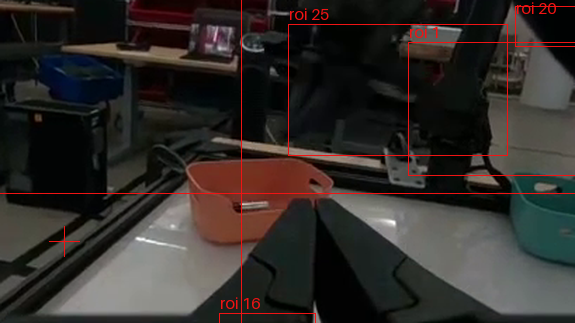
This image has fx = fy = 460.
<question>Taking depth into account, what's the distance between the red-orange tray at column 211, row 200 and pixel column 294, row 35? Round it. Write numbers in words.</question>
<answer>seven inches</answer>
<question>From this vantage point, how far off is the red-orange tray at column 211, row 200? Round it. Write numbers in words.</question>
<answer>nineteen inches</answer>
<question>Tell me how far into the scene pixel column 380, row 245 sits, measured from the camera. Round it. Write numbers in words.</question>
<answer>three inches</answer>
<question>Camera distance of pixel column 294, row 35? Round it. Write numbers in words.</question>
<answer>eighteen inches</answer>
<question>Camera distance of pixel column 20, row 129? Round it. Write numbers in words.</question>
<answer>ninety-one inches</answer>
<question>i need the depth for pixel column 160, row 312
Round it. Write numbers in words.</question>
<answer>fourteen inches</answer>
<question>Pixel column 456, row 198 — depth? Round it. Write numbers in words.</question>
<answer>twenty-six inches</answer>
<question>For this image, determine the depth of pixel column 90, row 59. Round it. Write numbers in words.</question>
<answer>one hundred thirty-eight inches</answer>
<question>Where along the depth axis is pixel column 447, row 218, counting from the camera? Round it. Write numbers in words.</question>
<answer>twenty-four inches</answer>
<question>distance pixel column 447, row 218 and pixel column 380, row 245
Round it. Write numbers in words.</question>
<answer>twenty-two inches</answer>
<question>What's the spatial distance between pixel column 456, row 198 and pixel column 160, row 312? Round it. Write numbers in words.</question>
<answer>eighteen inches</answer>
